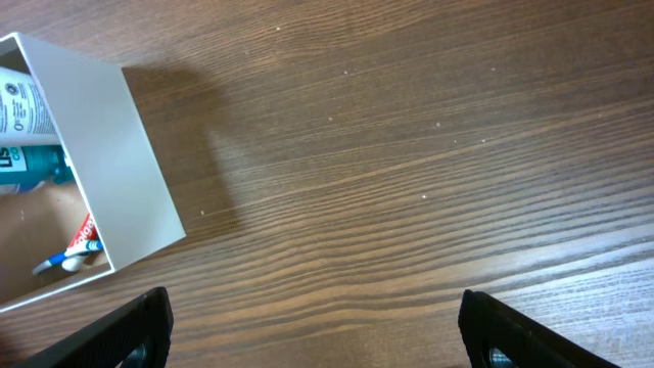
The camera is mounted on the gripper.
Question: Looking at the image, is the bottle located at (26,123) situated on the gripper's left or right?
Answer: left

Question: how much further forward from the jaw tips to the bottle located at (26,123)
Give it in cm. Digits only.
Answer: 15.8

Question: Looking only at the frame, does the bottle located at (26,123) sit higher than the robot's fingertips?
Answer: yes

